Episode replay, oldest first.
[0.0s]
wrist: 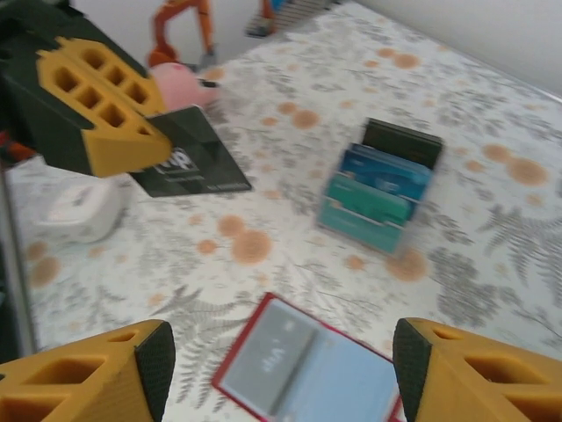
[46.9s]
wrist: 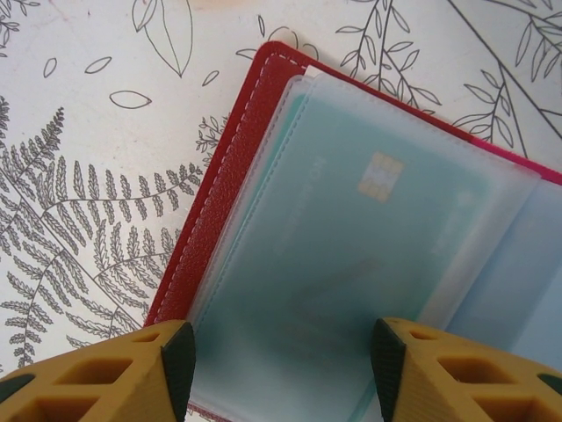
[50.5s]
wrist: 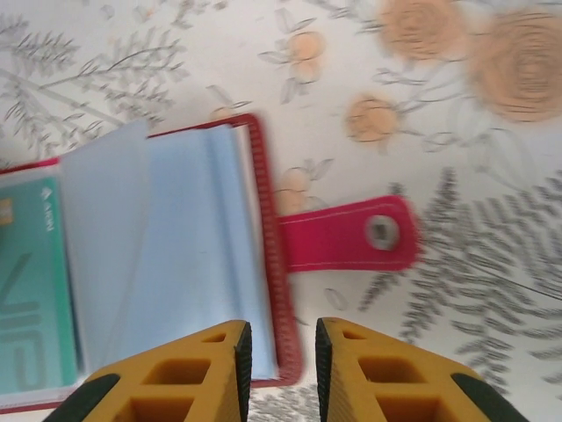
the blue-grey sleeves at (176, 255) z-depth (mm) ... 133
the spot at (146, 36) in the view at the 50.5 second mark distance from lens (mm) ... 144
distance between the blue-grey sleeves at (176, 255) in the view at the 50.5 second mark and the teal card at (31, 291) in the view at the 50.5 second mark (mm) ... 67
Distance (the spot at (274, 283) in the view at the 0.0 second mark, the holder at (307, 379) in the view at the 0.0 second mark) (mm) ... 104
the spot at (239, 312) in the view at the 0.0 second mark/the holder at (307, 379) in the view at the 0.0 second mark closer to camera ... holder at (307, 379) in the view at the 0.0 second mark
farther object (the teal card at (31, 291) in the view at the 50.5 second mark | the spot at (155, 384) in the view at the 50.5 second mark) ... teal card at (31, 291) in the view at the 50.5 second mark
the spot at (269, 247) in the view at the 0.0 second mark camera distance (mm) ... 405
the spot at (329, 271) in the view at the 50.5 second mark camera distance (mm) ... 132
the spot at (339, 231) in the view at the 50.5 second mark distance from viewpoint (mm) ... 131
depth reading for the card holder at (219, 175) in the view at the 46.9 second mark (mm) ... 98
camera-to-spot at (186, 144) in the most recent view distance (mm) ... 134
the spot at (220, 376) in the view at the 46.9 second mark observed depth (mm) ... 103
